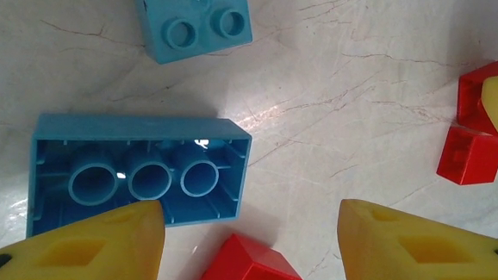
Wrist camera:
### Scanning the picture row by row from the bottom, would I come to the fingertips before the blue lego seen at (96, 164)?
yes

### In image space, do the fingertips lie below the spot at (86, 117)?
yes

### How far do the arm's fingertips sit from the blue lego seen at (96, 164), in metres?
0.045 m

